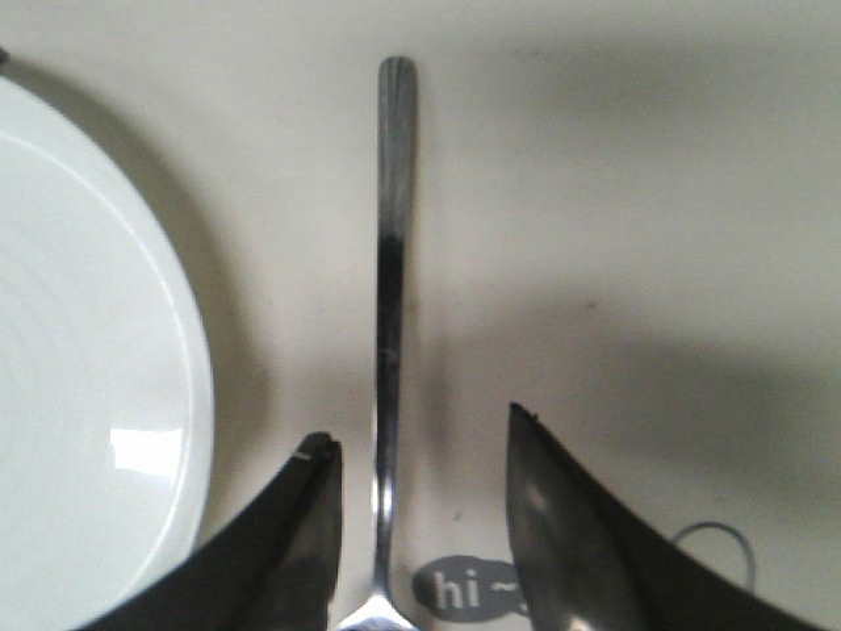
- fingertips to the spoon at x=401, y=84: 10.2 cm.
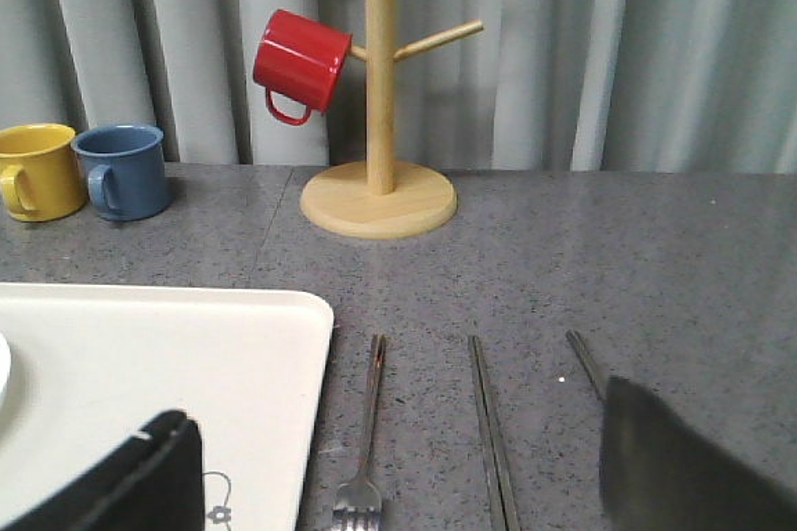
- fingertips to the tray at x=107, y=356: 38.3 cm.
